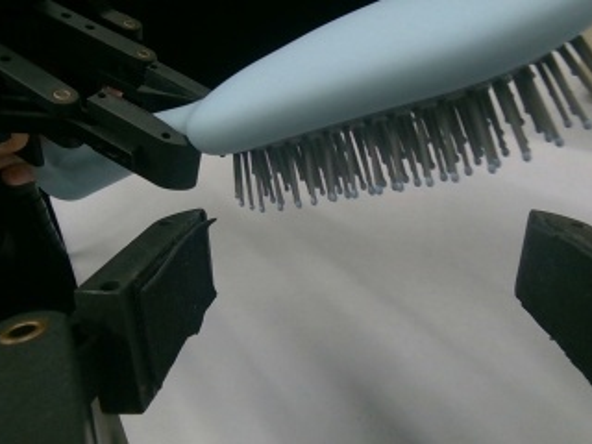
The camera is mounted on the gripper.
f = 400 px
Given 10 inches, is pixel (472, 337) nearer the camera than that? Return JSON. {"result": true}
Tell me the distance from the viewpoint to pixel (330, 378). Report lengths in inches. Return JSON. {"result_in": 6.7}
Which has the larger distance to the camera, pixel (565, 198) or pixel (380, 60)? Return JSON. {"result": "pixel (565, 198)"}
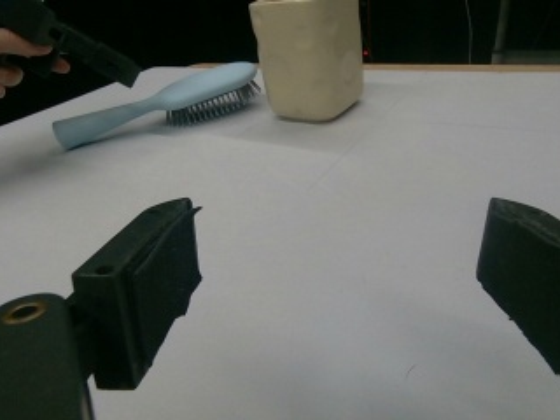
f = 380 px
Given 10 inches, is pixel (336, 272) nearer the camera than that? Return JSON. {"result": true}
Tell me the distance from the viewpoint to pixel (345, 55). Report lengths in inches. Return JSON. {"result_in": 13.3}
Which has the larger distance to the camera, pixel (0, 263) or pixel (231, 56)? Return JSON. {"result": "pixel (231, 56)"}
